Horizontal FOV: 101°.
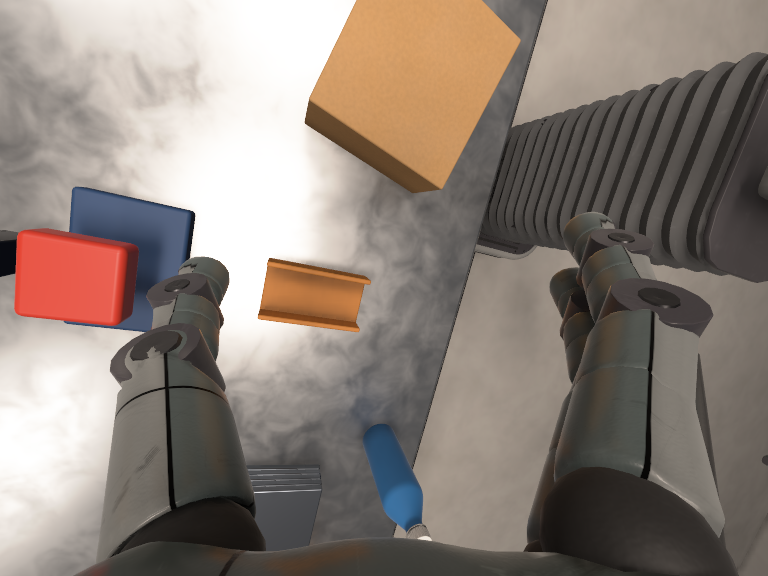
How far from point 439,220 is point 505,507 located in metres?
2.287

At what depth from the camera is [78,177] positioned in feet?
1.330

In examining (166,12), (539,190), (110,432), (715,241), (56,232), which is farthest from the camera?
(539,190)

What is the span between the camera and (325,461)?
60.9cm

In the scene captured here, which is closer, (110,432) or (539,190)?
(110,432)

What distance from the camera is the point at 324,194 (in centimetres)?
49.6

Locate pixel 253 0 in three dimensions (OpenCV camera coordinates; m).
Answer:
(-0.171, -0.378, 0.415)

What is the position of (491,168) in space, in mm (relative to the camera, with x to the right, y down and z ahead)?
(193, -214, 567)

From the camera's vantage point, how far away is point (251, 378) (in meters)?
0.530

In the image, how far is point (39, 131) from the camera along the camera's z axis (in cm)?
38.5

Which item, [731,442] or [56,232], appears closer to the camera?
[56,232]

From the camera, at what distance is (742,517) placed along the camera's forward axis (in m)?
3.121

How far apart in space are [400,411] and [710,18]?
2.560 meters

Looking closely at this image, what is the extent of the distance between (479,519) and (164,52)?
8.463 feet

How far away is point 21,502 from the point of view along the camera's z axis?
0.474m

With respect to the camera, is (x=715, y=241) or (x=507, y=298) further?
(x=507, y=298)

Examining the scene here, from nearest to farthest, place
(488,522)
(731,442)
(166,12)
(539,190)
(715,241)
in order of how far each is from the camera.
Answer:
1. (166,12)
2. (715,241)
3. (539,190)
4. (488,522)
5. (731,442)

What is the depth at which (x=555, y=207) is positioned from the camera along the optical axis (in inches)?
34.04

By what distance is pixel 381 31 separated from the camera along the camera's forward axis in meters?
0.368

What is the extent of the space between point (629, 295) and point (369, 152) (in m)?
0.421

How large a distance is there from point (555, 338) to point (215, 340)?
2.075 m

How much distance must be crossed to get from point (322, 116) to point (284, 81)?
11.3cm

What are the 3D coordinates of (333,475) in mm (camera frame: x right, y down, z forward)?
(-99, 369, 622)
